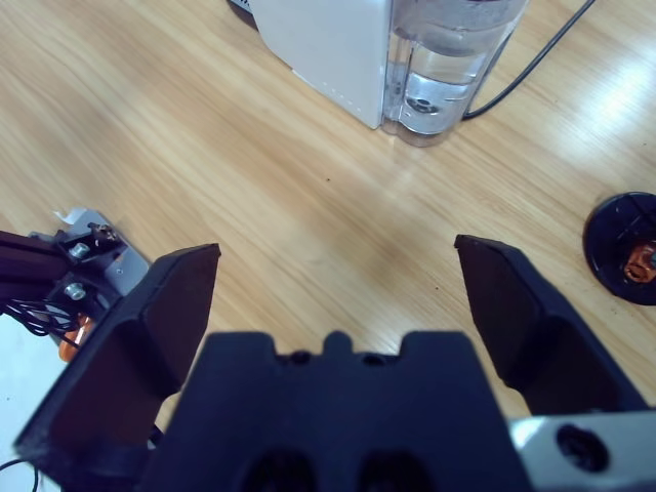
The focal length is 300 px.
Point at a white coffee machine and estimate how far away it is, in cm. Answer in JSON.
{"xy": [328, 41], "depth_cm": 26.3}
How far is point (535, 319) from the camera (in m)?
0.07
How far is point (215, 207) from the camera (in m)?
0.34
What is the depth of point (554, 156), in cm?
31.4
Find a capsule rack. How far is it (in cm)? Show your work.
Location: (628, 247)
Edges: (619, 194), (619, 296)
Size in pixels = 296 - 194 = 102 px
True size ≈ 10.1 cm
Distance = focal length × true size / size in pixels = 300 × 10.1 / 102 = 29.7 cm
